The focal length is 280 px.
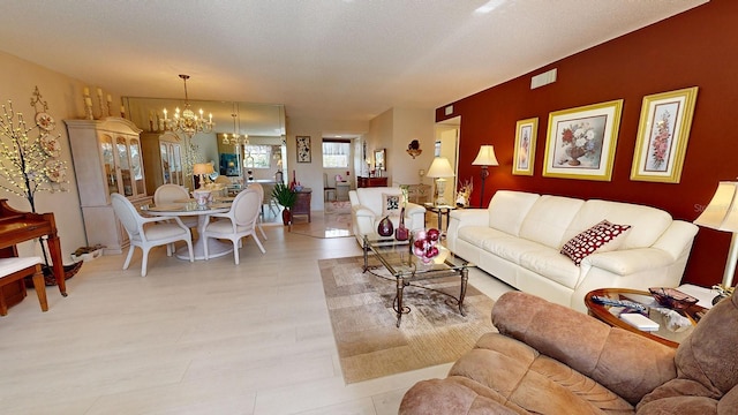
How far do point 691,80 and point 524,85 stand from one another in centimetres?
173

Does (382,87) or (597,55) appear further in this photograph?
(382,87)

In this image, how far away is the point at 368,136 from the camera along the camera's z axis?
27.1 ft

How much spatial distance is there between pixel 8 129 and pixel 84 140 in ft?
2.91

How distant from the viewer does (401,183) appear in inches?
248

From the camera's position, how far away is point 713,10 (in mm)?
2068

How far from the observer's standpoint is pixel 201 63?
10.8 ft

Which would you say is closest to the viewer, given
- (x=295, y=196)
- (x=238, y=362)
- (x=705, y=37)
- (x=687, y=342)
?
(x=687, y=342)

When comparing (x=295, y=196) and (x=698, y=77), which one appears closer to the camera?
(x=698, y=77)

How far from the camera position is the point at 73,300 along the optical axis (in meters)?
2.57

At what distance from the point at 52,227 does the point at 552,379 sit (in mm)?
3967

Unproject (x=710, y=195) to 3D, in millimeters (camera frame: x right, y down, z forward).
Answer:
(2655, -94, 2137)

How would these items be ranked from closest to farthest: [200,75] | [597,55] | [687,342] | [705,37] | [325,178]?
[687,342] < [705,37] < [597,55] < [200,75] < [325,178]

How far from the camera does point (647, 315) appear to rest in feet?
5.02

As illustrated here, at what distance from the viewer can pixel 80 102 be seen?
3.93m

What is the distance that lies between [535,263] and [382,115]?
5.31m

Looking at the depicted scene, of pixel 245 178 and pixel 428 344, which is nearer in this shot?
pixel 428 344

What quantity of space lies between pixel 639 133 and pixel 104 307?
509 centimetres

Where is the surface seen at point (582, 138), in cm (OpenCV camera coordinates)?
(236, -76, 304)

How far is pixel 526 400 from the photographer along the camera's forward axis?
925 millimetres

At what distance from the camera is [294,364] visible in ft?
5.80

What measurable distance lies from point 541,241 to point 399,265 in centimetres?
165

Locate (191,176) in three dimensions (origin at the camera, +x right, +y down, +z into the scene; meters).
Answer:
(-3.66, -0.63, 5.68)
